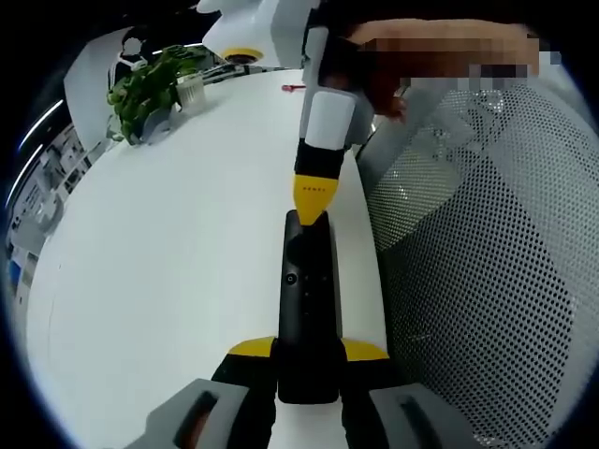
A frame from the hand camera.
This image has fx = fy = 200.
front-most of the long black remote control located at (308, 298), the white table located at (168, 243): the long black remote control
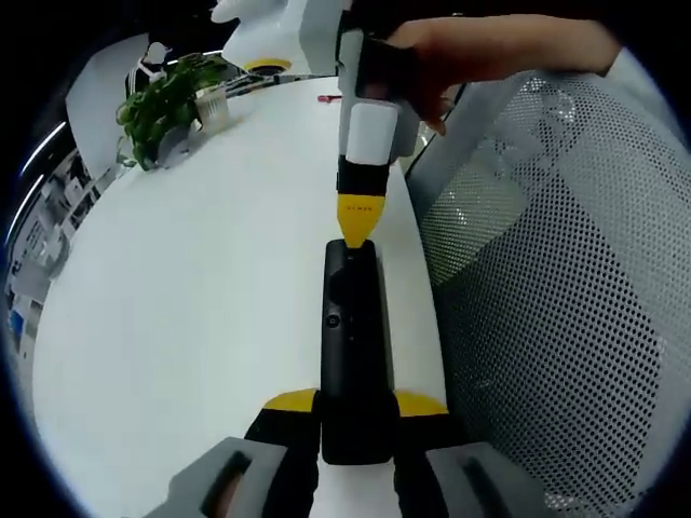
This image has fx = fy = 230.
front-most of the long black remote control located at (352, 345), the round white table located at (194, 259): the long black remote control
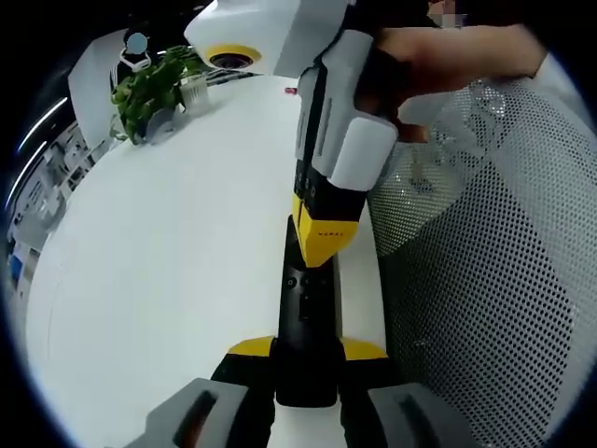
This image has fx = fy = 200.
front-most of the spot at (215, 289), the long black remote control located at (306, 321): the long black remote control located at (306, 321)
